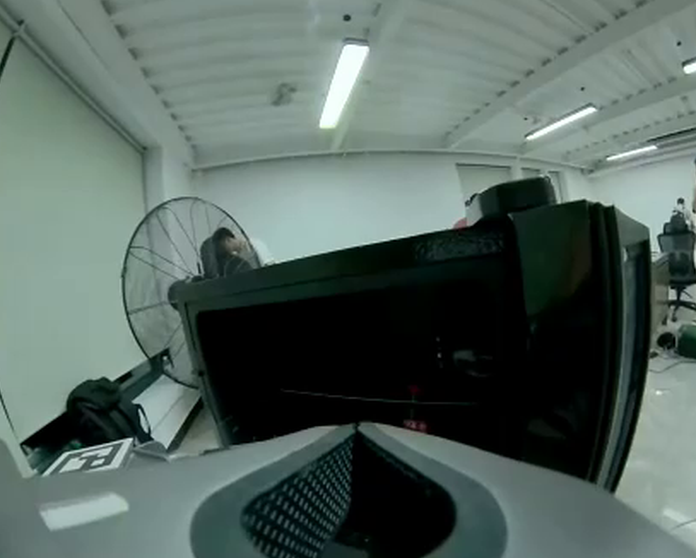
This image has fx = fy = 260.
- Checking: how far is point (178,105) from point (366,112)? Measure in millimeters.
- Approximately 2270 millimeters.
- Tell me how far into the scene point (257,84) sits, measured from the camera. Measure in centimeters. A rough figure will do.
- The camera is 230 centimeters from point (257,84).
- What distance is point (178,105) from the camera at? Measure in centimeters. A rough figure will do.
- I'd estimate 225 centimeters.
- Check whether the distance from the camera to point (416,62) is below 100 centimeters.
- no
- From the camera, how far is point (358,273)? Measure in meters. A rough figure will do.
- It's 0.21 meters away.
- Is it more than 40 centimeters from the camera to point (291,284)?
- no
